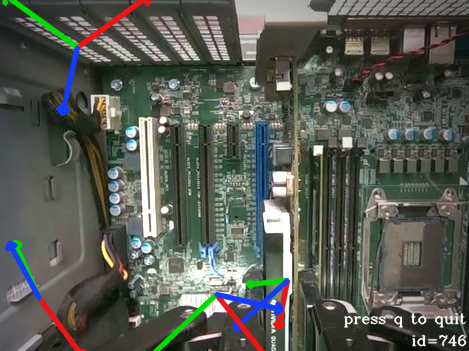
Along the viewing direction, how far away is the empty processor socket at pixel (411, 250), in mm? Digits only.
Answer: 258
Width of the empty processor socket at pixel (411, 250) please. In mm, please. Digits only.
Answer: 49
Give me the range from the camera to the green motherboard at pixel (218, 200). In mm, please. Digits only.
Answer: 253
